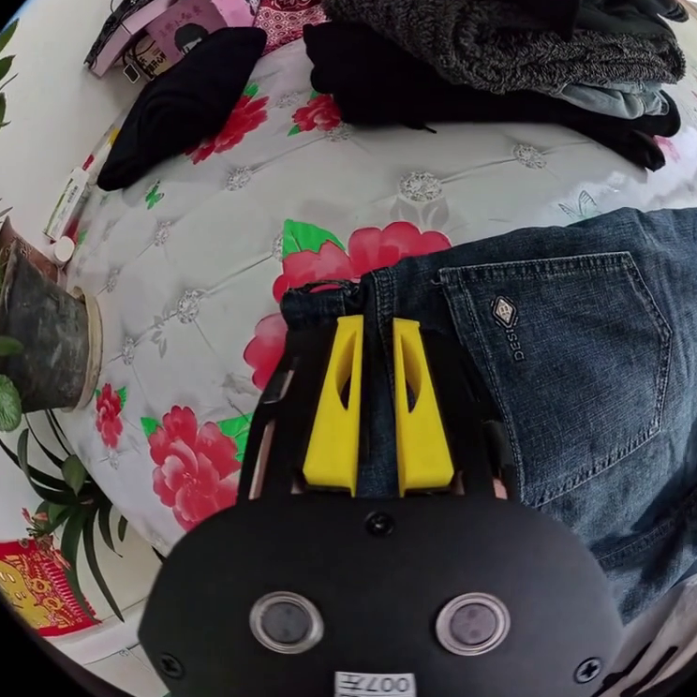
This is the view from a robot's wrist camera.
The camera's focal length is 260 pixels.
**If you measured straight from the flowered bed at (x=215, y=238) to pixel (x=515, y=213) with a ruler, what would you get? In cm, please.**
~28.3 cm

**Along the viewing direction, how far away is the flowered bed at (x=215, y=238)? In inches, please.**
~9.3 in

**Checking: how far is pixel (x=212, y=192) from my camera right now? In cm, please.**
~24.8 cm

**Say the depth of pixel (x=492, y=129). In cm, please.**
~17.8 cm

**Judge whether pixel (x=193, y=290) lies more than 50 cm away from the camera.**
No

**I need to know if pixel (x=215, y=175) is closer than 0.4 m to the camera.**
Yes

